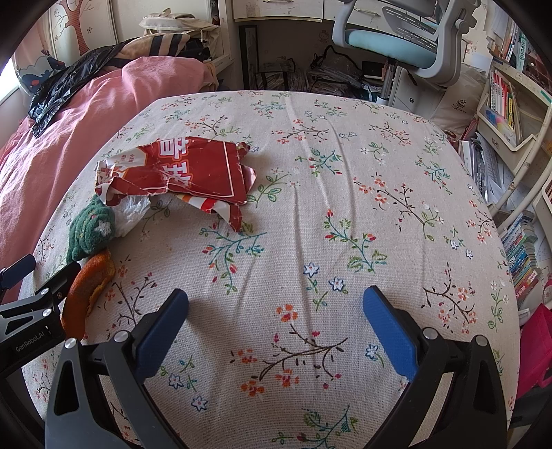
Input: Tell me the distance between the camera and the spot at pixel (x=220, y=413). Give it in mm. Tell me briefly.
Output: 80 millimeters.
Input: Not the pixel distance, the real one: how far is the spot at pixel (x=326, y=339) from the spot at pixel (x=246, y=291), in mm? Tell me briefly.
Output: approx 53 millimeters
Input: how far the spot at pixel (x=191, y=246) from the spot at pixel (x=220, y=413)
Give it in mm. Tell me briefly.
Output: 105 millimeters or so.
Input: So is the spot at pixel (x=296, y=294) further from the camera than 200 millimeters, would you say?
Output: no
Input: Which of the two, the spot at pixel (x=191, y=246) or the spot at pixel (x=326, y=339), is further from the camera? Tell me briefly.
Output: The spot at pixel (x=191, y=246) lies farther out.
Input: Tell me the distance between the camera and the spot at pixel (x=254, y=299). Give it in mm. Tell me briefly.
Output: Estimated at 116 millimeters.
